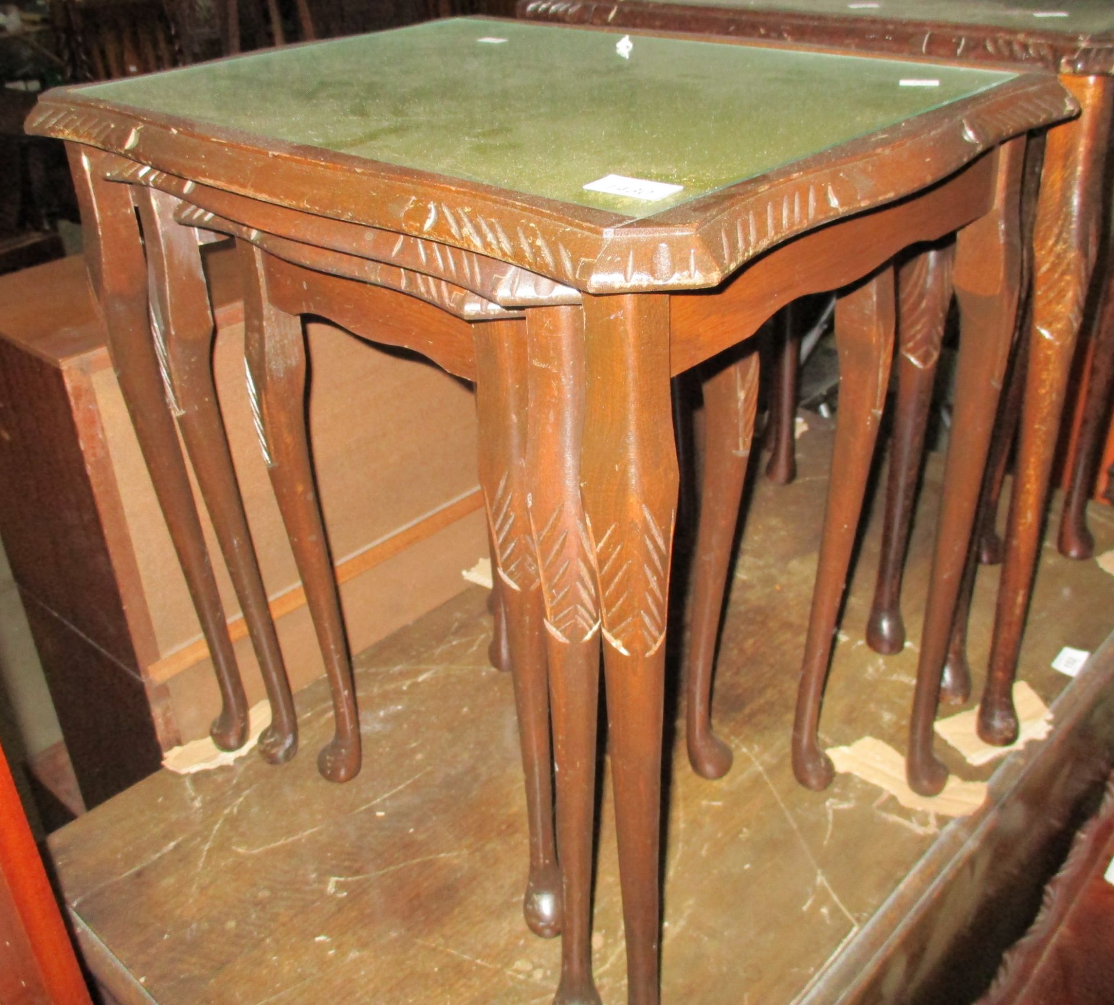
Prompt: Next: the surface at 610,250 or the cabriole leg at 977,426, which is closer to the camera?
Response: The surface at 610,250.

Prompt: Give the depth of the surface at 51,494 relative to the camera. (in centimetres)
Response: Approximately 117.6 cm.

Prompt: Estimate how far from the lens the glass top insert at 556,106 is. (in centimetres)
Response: Approximately 90.2 cm.

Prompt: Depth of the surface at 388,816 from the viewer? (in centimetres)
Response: Approximately 113.5 cm.

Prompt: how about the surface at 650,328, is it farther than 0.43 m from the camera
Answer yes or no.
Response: Yes.

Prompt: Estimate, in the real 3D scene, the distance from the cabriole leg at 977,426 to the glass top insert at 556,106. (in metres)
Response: Approximately 0.327 m.

